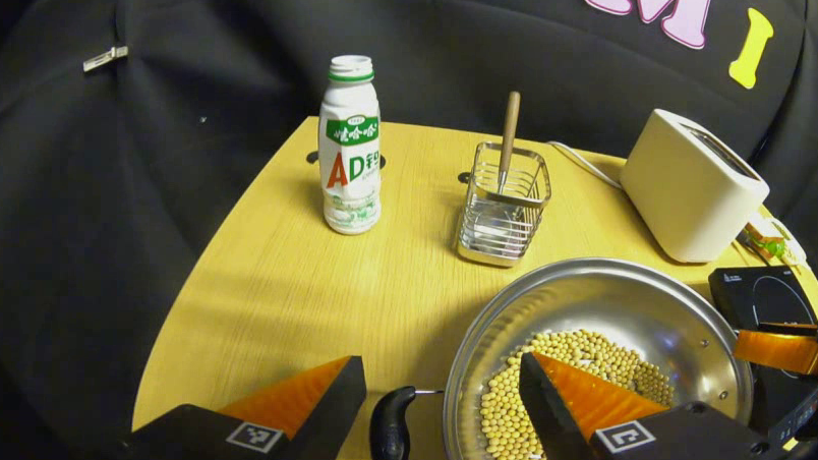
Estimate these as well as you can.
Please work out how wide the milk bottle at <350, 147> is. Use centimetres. ~5.6 cm
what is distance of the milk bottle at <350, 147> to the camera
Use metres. ~0.267 m
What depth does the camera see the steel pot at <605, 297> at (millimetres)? ~264 mm
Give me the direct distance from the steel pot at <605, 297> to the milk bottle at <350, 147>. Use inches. ~10.9 in
